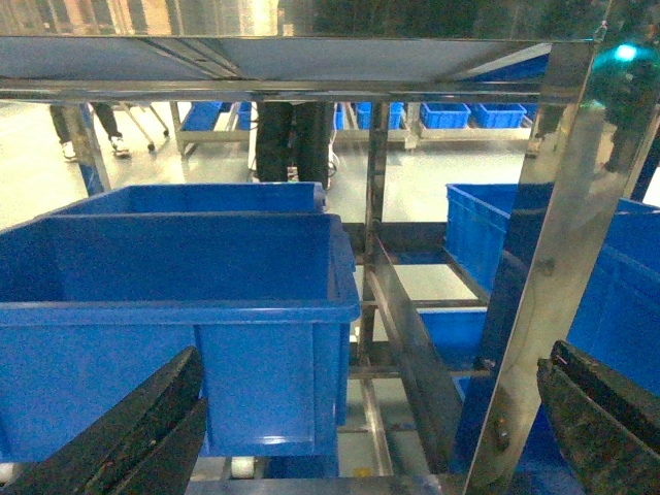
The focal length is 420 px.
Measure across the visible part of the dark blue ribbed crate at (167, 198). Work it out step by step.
Actual span ≈ 50.0 cm
Opposite edges: (80, 200), (324, 197)
Span in the image = sqrt((324 - 80)^2 + (200 - 197)^2) = 244 px
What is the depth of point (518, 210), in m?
0.240
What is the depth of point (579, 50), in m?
0.185
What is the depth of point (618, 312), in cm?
46.2
